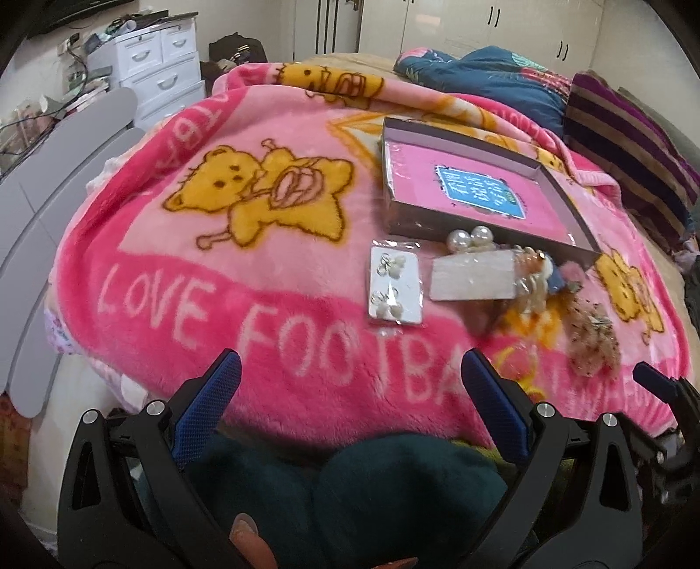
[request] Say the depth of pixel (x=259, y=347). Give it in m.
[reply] 0.177
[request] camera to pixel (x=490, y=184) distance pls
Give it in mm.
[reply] 334
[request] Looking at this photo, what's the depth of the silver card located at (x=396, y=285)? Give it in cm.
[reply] 20.3
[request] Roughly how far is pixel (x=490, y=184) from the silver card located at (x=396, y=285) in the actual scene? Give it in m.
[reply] 0.254
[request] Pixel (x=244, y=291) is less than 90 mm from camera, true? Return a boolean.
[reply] false
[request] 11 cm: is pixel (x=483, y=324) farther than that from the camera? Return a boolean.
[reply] true
